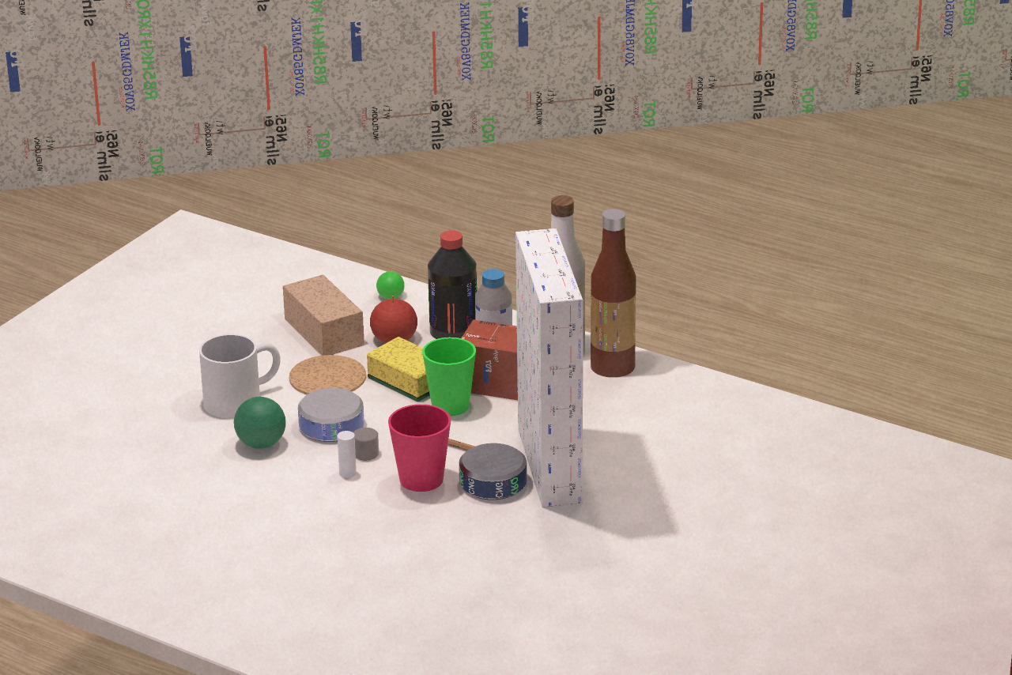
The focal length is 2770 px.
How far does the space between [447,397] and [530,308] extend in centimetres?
27.4

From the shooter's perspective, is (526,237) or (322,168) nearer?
(526,237)

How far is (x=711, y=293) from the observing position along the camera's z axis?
18.746ft

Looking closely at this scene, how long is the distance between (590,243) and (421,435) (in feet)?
8.056

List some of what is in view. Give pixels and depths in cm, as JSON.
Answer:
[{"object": "box", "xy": [323, 315], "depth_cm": 374.4}]

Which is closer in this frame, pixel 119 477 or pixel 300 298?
pixel 119 477

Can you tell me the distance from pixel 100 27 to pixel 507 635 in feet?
10.206

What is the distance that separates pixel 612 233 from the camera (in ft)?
11.832

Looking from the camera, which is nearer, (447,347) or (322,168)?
(447,347)

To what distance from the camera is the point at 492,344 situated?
3633 millimetres

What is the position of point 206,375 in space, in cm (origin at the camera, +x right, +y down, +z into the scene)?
(-39.0, 5.0, 360.3)

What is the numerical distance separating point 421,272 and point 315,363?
2.083m

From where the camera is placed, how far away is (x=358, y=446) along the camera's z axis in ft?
11.556

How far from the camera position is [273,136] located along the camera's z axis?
6.214m

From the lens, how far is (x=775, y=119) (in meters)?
6.415

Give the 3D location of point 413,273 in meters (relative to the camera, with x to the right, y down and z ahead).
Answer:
(-0.195, -0.134, 5.803)

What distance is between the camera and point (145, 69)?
239.25 inches

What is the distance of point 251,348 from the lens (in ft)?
11.928
